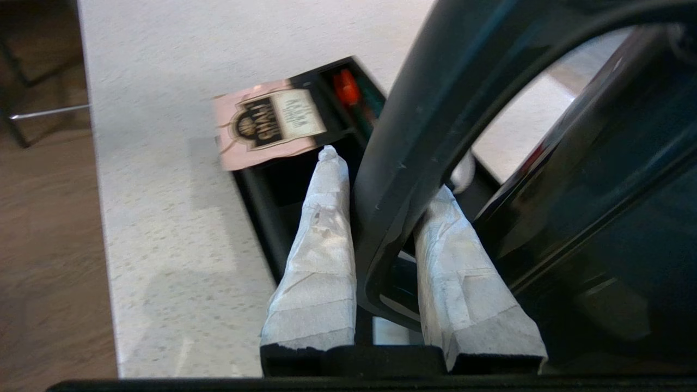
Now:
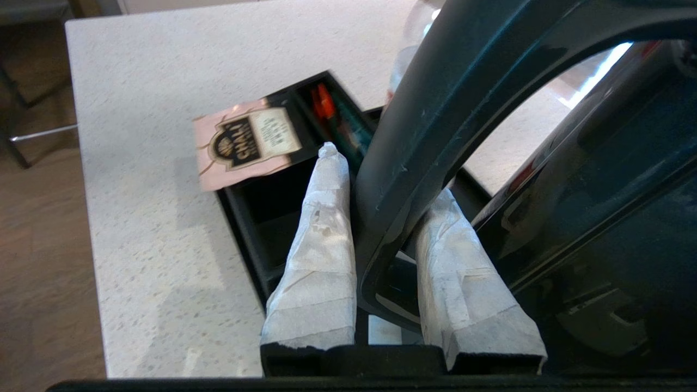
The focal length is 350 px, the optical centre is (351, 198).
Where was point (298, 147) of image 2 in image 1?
[322, 130]
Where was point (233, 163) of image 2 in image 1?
[255, 143]
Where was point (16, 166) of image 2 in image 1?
[15, 145]
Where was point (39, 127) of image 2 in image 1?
[40, 107]
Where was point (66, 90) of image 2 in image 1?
[69, 71]
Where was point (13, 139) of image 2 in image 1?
[13, 117]
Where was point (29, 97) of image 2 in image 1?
[31, 75]
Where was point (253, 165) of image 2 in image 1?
[276, 146]
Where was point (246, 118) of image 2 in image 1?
[268, 99]
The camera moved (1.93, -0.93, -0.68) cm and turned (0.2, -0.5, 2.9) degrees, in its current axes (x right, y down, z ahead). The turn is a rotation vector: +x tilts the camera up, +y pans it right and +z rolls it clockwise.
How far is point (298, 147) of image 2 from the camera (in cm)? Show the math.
Match in image 1: (322, 130)
Lens distortion: small
Without the rotation = (322, 130) rotated by (-0.2, 0.5, -2.9) degrees = (322, 133)
Shift in x = 322 - 298 = 24 px
Pixels from centre = 322 - 351 = -29 px
Depth = (focal length * move right - pixels from centre * move ahead) / shift = (350 * 1.93 - (-29) * (-0.68)) / 24 = (675.5 - 19.72) / 24 = 655.78 / 24 = 27.3 cm
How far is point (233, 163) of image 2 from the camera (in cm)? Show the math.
Match in image 1: (255, 143)
Lens distortion: small
Without the rotation = (255, 143) rotated by (-0.2, 0.5, -2.9) degrees = (256, 149)
Shift in x = 256 - 233 = 23 px
Pixels from centre = 256 - 351 = -95 px
Depth = (focal length * move right - pixels from centre * move ahead) / shift = (350 * 1.93 - (-95) * (-0.68)) / 23 = (675.5 - 64.6) / 23 = 610.9 / 23 = 26.6 cm
